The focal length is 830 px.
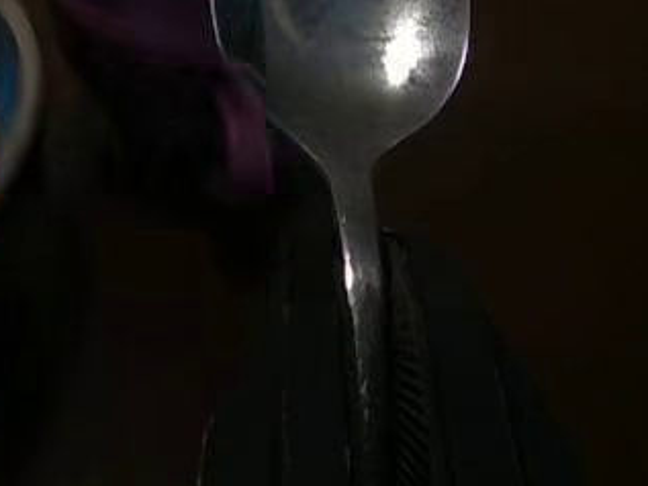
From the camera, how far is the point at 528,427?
3.01 inches

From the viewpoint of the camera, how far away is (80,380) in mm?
199

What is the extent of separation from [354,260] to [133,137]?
0.491ft

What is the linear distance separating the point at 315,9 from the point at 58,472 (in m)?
0.118

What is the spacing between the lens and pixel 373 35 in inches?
4.98

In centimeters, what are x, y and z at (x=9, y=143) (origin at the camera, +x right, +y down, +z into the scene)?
(-6.7, -2.1, 17.4)

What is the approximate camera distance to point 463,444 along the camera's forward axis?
73 millimetres

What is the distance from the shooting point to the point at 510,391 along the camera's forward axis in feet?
0.258

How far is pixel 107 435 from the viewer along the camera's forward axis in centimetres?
19.2

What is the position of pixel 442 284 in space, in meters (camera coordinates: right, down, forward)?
(0.012, 0.004, 0.090)

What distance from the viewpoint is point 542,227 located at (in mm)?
262

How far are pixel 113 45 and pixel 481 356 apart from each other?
15.3cm

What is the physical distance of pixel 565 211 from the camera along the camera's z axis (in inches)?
10.67

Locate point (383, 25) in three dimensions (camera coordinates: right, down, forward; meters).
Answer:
(0.009, -0.034, 0.127)

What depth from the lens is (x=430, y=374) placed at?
0.078 meters
